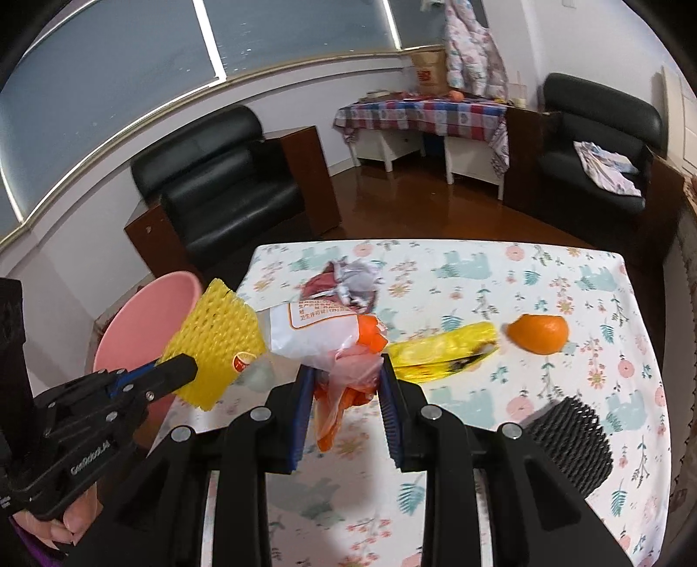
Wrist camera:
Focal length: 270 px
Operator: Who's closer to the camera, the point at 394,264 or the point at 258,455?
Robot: The point at 258,455
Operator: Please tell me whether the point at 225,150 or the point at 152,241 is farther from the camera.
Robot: The point at 225,150
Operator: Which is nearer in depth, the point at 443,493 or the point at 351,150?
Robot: The point at 443,493
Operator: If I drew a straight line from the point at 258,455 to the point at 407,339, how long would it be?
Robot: Approximately 192mm
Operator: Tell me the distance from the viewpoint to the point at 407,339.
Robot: Approximately 236mm
